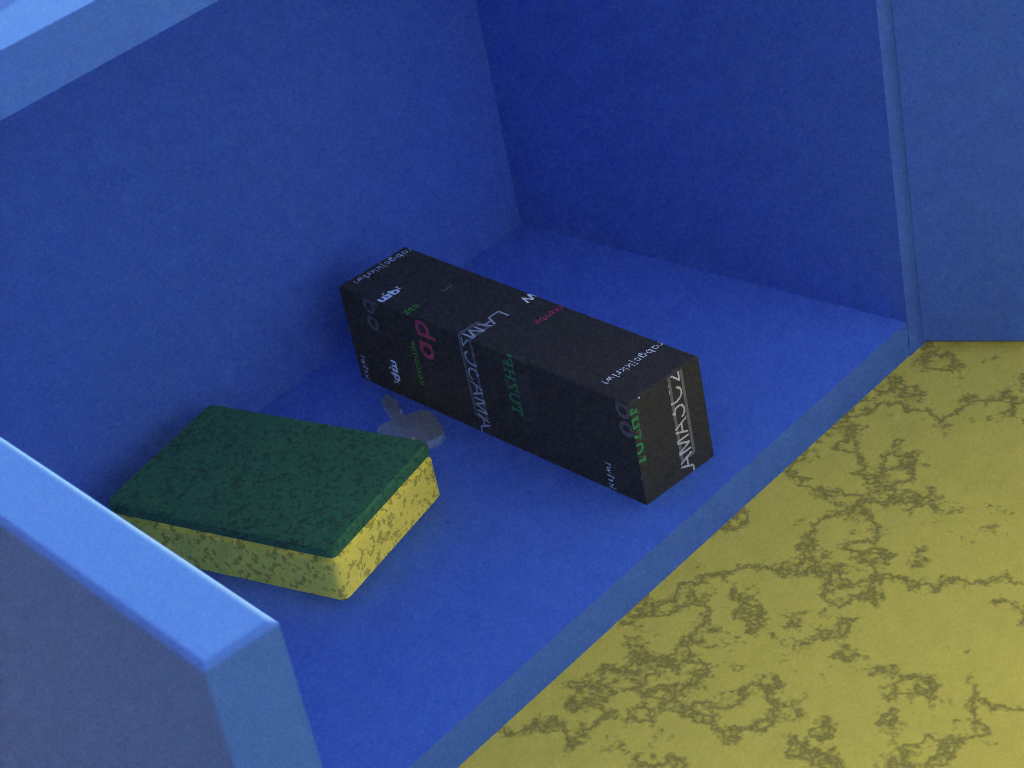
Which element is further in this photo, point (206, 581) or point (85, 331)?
point (85, 331)

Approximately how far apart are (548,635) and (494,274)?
27.4 cm

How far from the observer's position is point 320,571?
82.2 cm

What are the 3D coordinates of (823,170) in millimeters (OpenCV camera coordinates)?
(130, -89, 908)

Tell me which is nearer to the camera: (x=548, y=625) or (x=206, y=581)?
(x=206, y=581)

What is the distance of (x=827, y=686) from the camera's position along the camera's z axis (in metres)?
0.763

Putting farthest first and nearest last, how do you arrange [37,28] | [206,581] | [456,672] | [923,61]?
[923,61] → [456,672] → [37,28] → [206,581]

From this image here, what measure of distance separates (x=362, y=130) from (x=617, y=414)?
21.2cm

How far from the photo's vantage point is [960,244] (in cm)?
90.2

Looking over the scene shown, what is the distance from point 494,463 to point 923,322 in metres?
0.196

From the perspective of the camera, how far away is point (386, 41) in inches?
37.83

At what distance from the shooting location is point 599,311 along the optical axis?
97.5 centimetres

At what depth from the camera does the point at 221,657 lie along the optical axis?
32.4 cm

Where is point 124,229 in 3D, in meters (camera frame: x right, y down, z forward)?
(-0.156, -0.062, 0.876)

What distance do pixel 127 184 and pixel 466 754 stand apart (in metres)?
0.273

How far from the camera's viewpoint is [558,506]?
85.5cm

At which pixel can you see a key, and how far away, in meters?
(411, 424), 0.917 meters

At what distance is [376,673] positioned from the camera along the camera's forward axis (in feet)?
2.583

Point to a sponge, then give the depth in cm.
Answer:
[280,498], 84.5 cm
